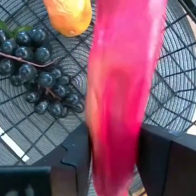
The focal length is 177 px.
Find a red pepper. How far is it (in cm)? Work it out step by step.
Position in the image: (123, 81)
Edges: (87, 91), (147, 100)
Apparent span = sqrt((147 - 87)**2 + (100 - 91)**2) = 61 px
True span ~ 2.9 cm
Depth = focal length * true span / apparent span = 177 * 2.9 / 61 = 8.4 cm
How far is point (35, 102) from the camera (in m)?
0.209
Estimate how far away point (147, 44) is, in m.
0.073
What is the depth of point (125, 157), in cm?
8.7
